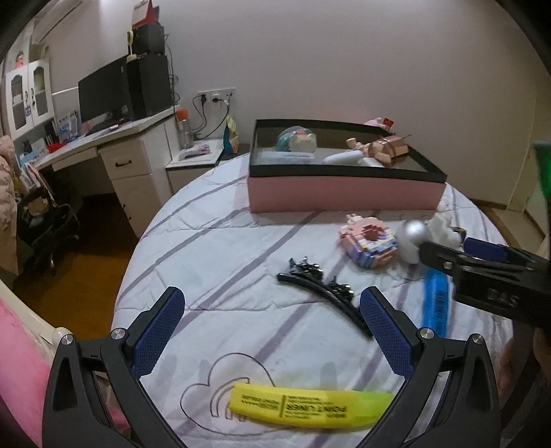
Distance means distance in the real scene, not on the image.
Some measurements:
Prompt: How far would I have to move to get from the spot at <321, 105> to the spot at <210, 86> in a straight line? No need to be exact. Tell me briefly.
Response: approx 72 cm

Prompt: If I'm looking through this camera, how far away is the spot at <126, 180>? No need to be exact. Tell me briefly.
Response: The depth is 92 cm.

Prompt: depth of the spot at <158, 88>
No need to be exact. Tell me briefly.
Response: Close to 89 cm.

